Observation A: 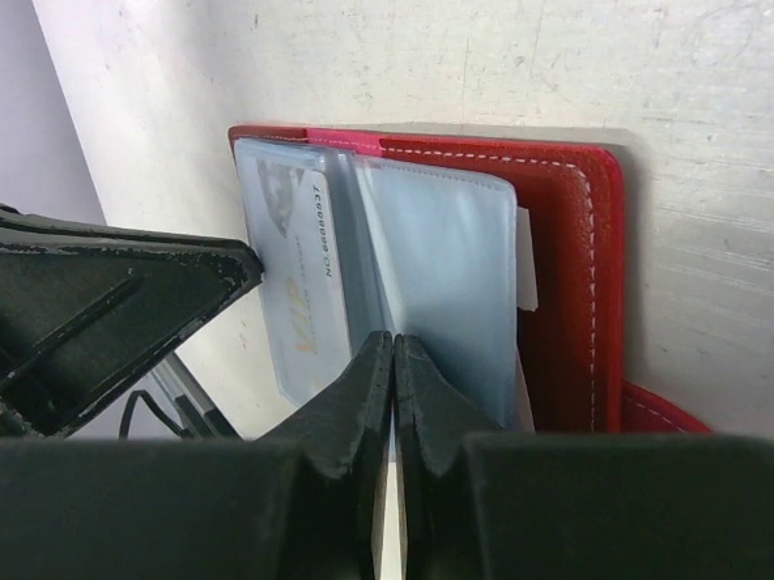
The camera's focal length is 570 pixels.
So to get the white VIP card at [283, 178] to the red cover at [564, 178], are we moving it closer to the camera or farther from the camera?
closer

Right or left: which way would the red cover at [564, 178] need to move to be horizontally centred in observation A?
left

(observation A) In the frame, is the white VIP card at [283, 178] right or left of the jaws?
left

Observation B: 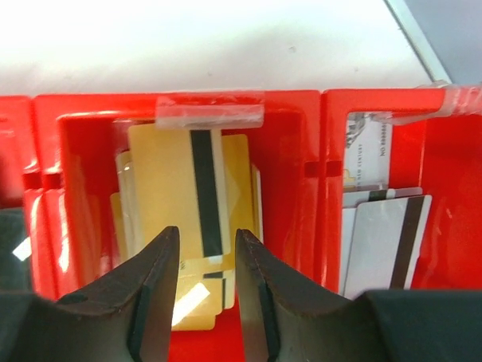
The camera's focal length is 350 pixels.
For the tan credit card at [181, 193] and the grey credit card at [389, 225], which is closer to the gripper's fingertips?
tan credit card

